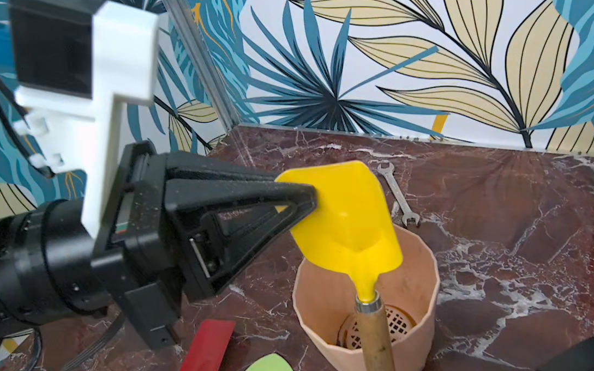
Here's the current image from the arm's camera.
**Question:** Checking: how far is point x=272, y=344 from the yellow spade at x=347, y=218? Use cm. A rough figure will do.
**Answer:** 29 cm

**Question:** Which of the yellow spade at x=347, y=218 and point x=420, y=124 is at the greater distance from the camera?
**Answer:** Point x=420, y=124

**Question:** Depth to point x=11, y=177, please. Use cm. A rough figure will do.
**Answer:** 63 cm

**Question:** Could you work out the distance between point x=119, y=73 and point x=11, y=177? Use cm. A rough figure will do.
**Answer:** 61 cm

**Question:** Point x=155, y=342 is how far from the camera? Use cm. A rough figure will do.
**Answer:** 19 cm

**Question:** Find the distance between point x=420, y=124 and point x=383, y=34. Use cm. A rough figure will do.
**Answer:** 16 cm

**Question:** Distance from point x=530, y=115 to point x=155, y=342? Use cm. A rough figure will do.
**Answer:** 60 cm

